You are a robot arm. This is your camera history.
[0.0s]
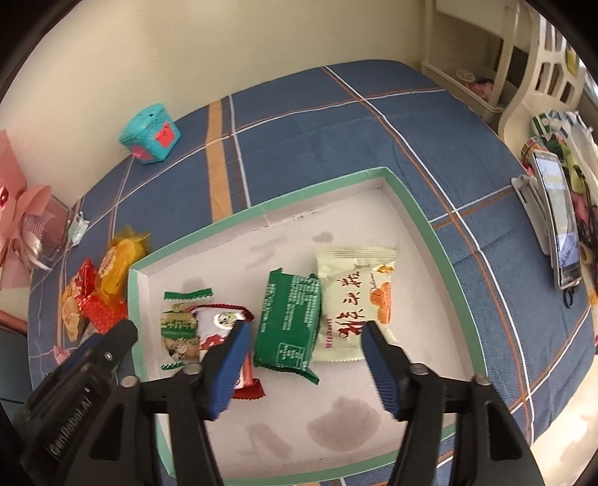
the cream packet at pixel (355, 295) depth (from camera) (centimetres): 16
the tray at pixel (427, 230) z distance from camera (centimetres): 17
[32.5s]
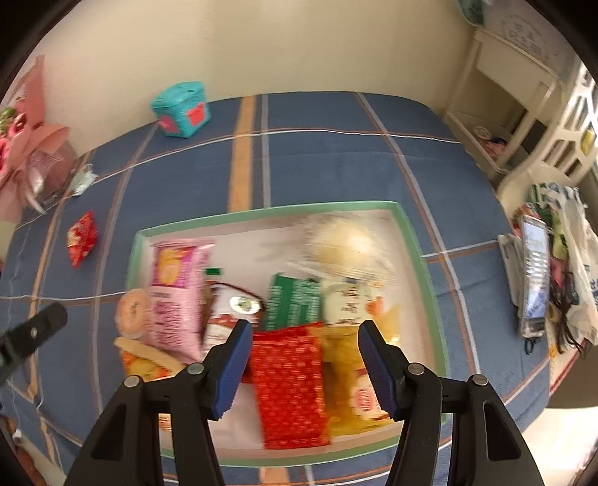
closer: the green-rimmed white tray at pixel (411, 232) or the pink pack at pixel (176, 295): pink pack
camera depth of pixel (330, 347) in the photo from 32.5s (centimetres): 16
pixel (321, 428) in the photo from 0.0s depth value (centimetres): 15
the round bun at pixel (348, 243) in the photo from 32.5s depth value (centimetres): 17
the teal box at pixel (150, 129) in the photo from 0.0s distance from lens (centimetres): 25
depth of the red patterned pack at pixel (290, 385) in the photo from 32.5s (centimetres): 16
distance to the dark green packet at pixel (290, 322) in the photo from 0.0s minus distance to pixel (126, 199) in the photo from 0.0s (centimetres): -13
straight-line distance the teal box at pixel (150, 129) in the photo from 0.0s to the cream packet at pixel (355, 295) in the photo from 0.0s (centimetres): 37
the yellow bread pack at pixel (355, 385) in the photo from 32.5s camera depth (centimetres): 13
